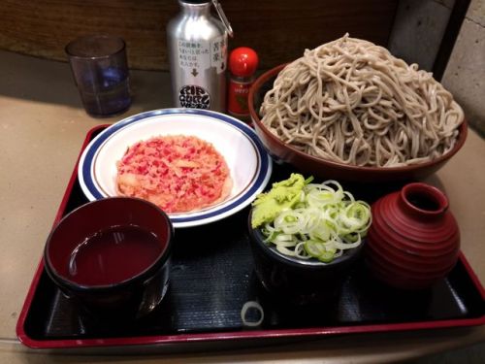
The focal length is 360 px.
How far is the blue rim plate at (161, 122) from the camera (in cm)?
41.1
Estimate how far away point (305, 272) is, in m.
0.260
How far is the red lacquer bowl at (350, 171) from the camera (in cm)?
32.8
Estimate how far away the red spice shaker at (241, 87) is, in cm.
47.8
